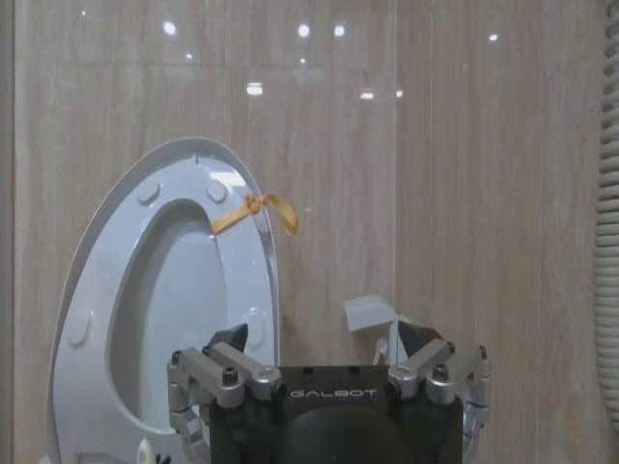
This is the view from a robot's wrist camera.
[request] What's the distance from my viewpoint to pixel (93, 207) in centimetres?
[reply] Judging by eye, pixel (93, 207) is 83.2 centimeters from the camera.
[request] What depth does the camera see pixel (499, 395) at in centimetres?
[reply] The distance from the camera to pixel (499, 395) is 36.4 centimeters.
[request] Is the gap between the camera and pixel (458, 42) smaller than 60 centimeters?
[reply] Yes.
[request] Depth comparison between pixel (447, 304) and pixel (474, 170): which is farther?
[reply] Depth comparison of pixel (447, 304) and pixel (474, 170): the farther is pixel (447, 304).
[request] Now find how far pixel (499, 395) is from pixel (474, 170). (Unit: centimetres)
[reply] Pixel (474, 170) and pixel (499, 395) are 22.4 centimeters apart.
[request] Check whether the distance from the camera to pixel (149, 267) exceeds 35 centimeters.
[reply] Yes.
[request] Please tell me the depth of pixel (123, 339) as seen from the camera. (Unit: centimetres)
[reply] The distance between the camera and pixel (123, 339) comes out to 55.2 centimeters.
